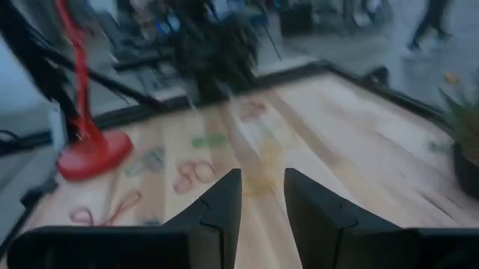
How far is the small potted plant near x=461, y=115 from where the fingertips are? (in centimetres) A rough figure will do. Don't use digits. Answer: Thirty-two centimetres.
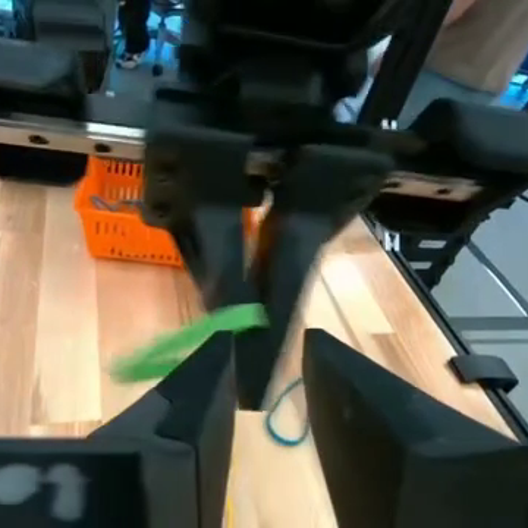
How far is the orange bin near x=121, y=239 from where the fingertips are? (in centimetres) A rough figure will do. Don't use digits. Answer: Thirty-two centimetres.
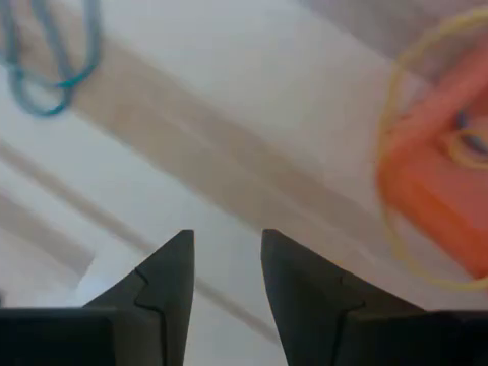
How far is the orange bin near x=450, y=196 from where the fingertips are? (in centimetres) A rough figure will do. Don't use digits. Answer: Ten centimetres.
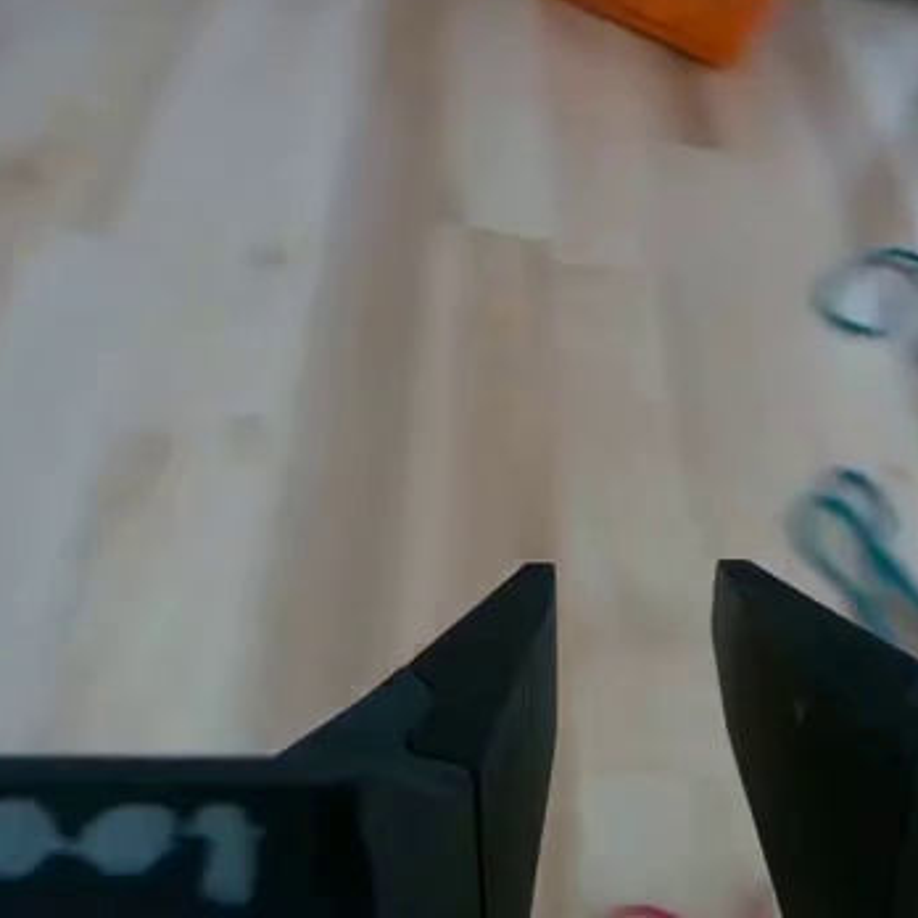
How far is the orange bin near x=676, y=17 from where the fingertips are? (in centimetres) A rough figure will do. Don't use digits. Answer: Forty centimetres.
